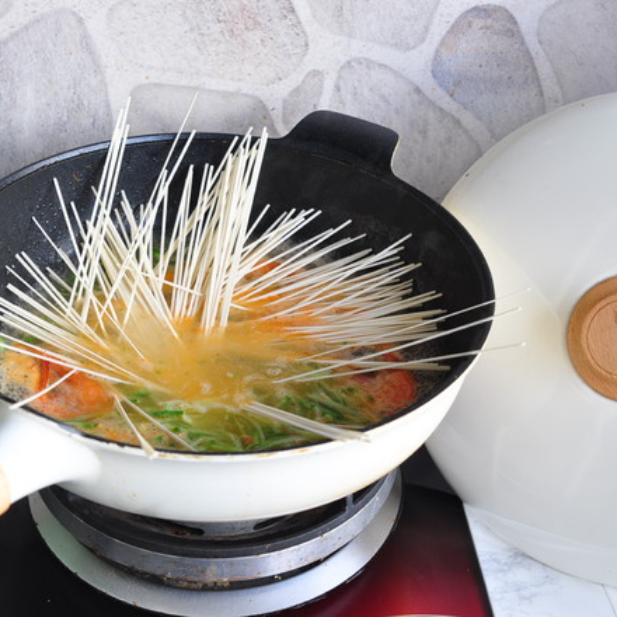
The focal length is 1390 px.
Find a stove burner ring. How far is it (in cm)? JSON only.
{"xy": [218, 539], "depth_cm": 77.4}
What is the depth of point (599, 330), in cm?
76.5
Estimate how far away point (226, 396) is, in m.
0.781
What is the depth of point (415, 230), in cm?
87.3
